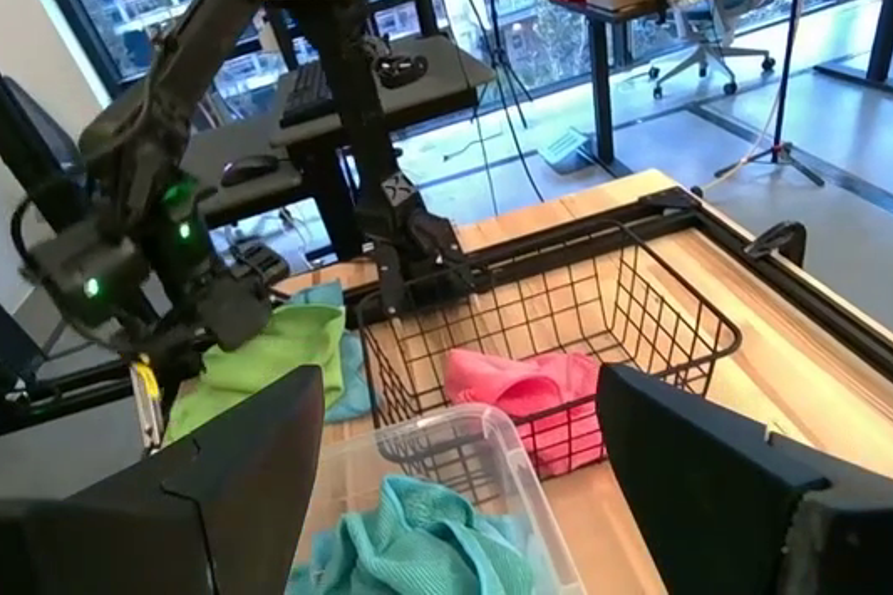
State the gripper-frame displacement from the fingertips to the pink towel at (526, 386). Report lengths in millimeters. -> right: 85 millimeters, down: 184 millimeters and forward: 315 millimeters
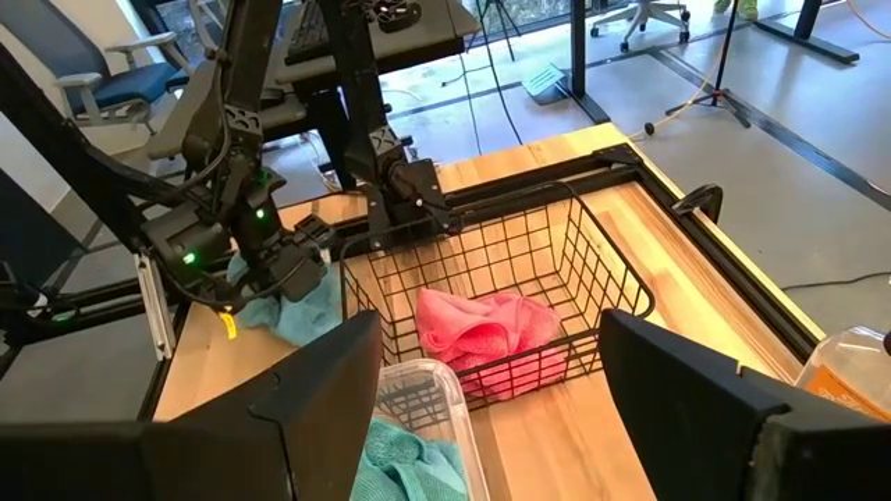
State the gripper-frame displacement from the fingertips to the green towel at (409, 466). Report lengths in millimeters. -> left: 43 millimeters, down: 208 millimeters and forward: 155 millimeters
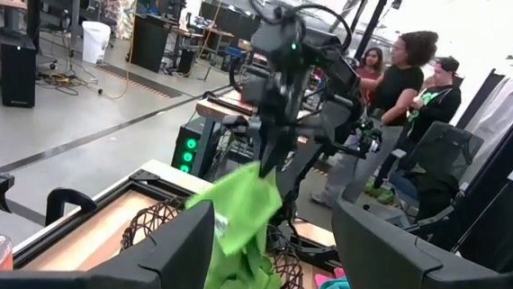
State the gripper-frame displacement from the fingertips to the green towel at (243, 283). Report lengths in millimeters. -> left: 22 millimeters, down: 266 millimeters and forward: 258 millimeters
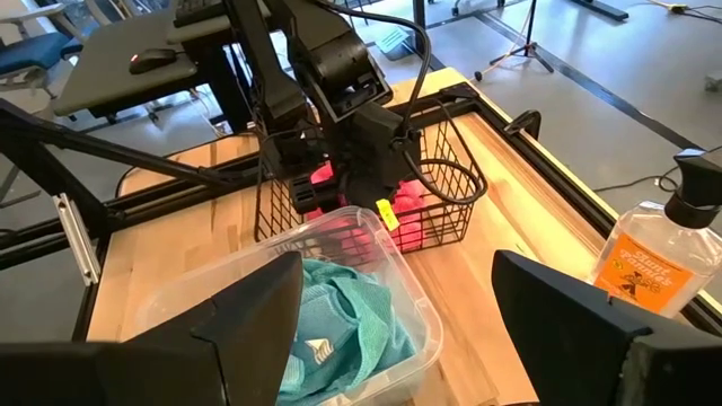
State the gripper-frame displacement from the fingertips to the teal towel at (352, 343). Report lengths in millimeters. -> left: 24 millimeters, down: 159 millimeters and forward: 145 millimeters
